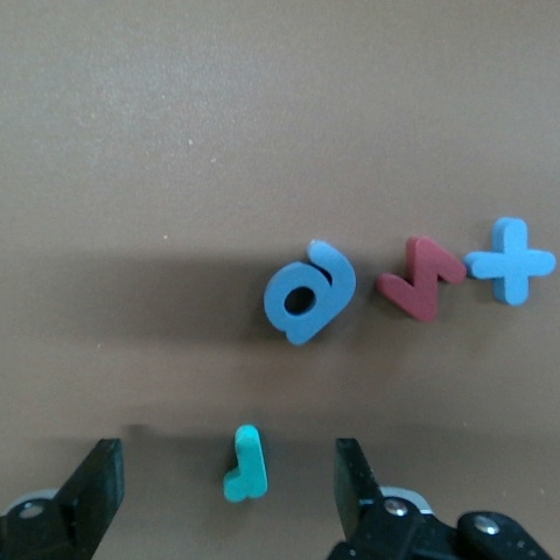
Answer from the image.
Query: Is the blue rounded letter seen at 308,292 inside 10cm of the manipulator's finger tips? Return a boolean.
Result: True
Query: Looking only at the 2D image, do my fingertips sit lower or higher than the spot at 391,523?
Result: Higher
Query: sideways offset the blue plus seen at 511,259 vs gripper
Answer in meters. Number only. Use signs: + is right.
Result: 0.098
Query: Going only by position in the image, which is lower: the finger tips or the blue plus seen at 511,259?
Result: The finger tips
